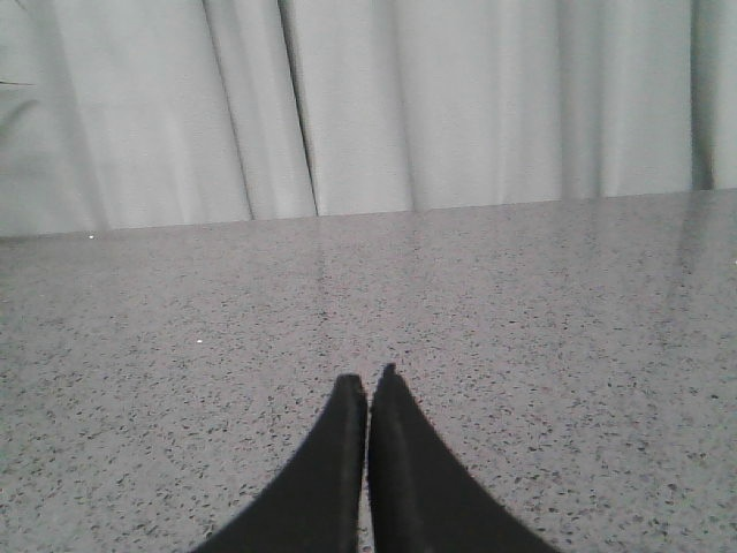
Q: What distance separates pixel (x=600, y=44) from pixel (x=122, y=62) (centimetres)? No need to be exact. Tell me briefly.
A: roughly 47cm
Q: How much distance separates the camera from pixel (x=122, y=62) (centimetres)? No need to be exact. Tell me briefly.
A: Around 57cm.
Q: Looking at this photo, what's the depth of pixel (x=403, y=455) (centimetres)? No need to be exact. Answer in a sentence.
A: It's about 8cm away.
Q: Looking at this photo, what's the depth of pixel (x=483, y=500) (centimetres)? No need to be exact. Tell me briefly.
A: Around 7cm.
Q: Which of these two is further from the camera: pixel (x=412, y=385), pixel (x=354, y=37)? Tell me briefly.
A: Pixel (x=354, y=37).
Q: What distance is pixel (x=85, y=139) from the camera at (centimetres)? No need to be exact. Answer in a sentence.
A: Pixel (x=85, y=139) sits about 60cm away.
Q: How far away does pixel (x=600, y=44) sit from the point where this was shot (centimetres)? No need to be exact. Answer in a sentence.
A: The camera is 56cm from pixel (x=600, y=44).
